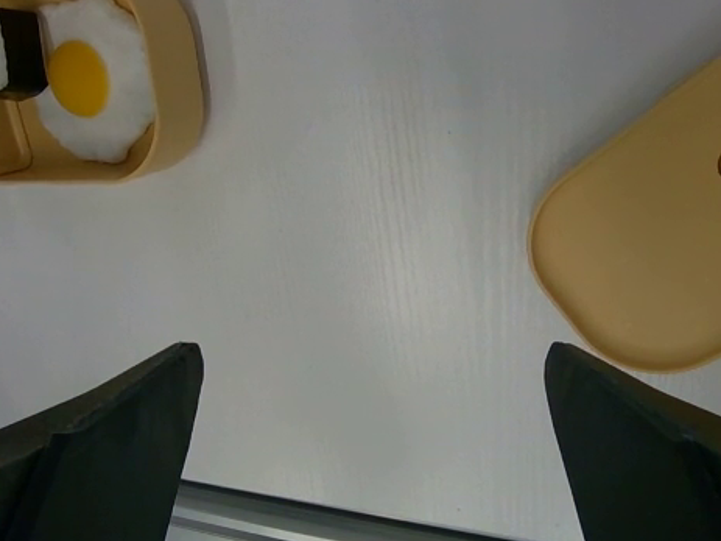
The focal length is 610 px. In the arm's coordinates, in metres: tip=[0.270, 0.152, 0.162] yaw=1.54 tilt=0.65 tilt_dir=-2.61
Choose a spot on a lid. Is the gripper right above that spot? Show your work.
Lid: at (717, 220)
Going straight down, the gripper lands at: (499, 220)
Error right in the picture ≈ 0.089 m
Error up in the picture ≈ 0.008 m
Picture right, in the arm's axes = (cos(yaw), sin(yaw)) = (cos(1.54), sin(1.54)) = (0.031, 1.000)
Picture up, in the arm's axes = (-sin(yaw), cos(yaw)) = (-1.000, 0.031)
Move = error right × picture right + error up × picture up = 0.089 × (0.031, 1.000) + 0.008 × (-1.000, 0.031) = (-0.005, 0.089) m
New position = tip + move = (0.270, 0.152) + (-0.005, 0.089) = (0.265, 0.241) m
Distance to move = √((-0.005)² + 0.089²) = 0.089 m
Lined up (within 0.02 m)? 0.089 ≥ 0.02, so no
